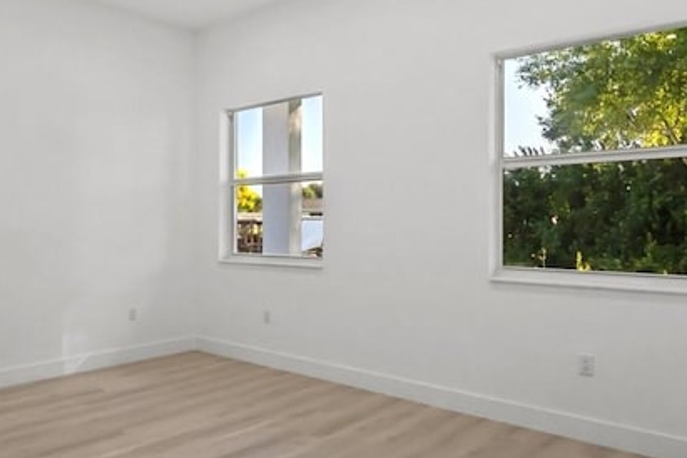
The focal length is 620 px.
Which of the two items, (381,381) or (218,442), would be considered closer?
(218,442)

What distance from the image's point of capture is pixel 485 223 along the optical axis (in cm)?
388

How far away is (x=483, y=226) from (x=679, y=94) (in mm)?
1210

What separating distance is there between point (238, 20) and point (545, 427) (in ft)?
12.8

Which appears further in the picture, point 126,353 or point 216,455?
point 126,353

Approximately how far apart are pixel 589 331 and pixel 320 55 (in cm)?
267

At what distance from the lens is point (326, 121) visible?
184 inches

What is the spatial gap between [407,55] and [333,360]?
223 centimetres

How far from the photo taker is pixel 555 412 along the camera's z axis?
142 inches

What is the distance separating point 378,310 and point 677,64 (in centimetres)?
226

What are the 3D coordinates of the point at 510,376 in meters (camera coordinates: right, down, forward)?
(0.96, 0.86, 3.78)

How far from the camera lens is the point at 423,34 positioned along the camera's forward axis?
13.6 ft

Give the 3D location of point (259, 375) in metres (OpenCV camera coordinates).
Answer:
(-0.65, 1.12, 4.73)

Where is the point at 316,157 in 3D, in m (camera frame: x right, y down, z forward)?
(-0.22, -0.56, 4.84)

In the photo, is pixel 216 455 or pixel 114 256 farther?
pixel 114 256

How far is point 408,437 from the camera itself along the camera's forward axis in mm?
3469

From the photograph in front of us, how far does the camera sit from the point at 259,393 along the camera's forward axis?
13.9ft

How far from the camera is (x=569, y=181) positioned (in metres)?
3.70

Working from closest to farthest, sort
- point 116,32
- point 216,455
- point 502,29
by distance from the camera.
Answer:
point 216,455, point 502,29, point 116,32

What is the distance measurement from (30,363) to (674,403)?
406 cm

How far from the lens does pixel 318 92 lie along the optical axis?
473 centimetres

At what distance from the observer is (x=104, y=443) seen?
317 centimetres

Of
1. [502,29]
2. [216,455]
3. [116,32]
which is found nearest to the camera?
[216,455]
